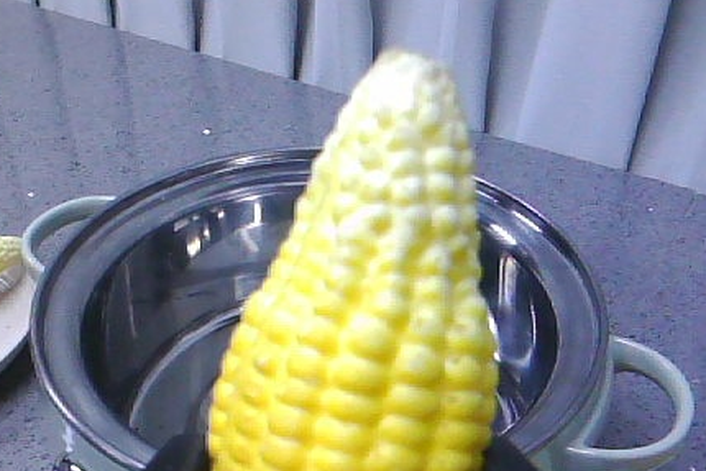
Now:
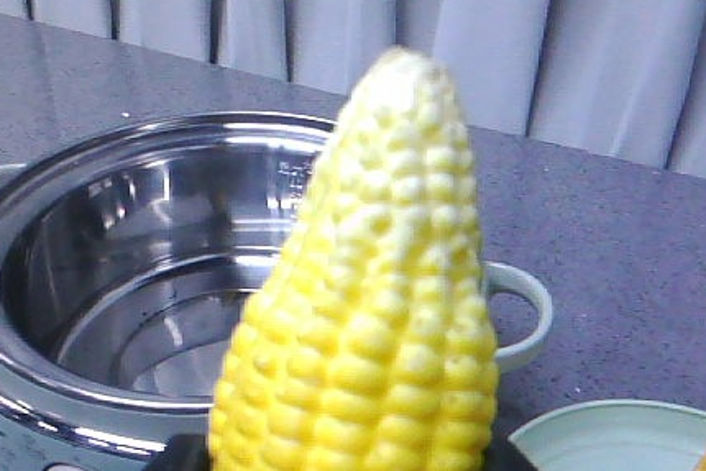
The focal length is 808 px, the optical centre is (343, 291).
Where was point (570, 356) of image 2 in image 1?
hidden
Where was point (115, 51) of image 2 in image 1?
[197, 64]
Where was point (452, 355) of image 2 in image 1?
moved
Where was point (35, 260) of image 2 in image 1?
[116, 298]
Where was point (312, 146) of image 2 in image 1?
hidden
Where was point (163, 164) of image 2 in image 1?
[254, 200]
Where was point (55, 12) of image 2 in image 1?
[138, 20]
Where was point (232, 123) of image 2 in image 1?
hidden
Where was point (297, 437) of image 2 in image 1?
moved
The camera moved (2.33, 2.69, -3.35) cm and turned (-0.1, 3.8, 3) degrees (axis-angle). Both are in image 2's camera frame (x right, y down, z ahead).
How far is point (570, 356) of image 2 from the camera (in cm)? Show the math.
Same point in image 1: hidden, so can't triangulate
Estimated depth ≈ 50.4 cm
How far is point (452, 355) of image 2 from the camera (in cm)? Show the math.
Same point in image 1: it moved, so can't triangulate
Estimated depth ≈ 10.4 cm
